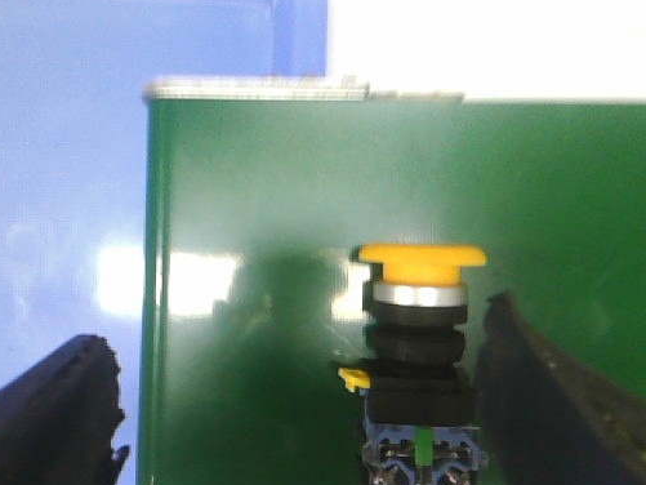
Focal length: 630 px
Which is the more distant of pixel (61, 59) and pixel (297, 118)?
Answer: Comparing pixel (297, 118) and pixel (61, 59), the more distant object is pixel (61, 59).
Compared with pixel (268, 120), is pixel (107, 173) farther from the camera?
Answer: Yes.
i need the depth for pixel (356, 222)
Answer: Measured from the camera, pixel (356, 222) is 0.220 meters away.
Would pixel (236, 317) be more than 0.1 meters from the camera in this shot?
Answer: Yes.
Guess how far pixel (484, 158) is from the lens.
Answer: In this image, the depth of pixel (484, 158) is roughly 0.222 meters.
